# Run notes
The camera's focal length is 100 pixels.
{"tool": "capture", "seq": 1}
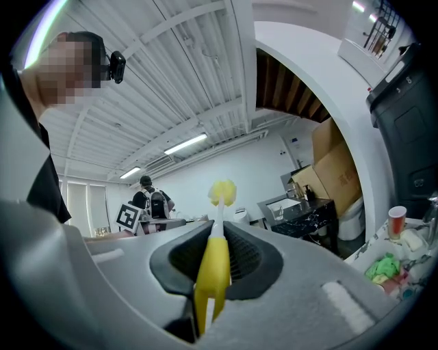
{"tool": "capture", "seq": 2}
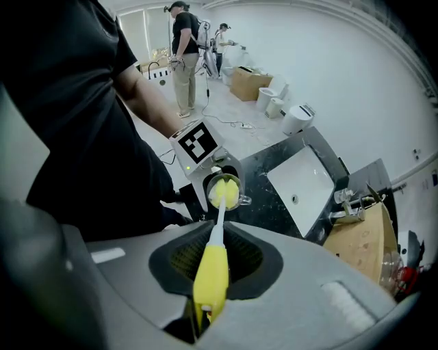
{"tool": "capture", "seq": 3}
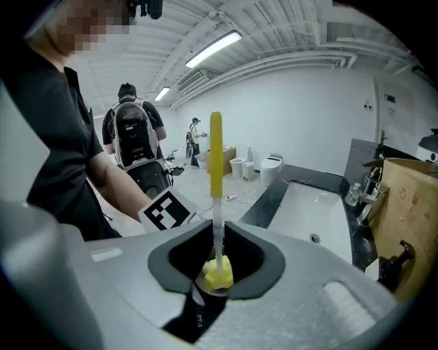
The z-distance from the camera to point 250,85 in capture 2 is 173 centimetres.
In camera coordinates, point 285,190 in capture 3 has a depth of 45 centimetres.
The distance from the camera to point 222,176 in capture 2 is 23 centimetres.
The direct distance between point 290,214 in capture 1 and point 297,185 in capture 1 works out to 50 centimetres.
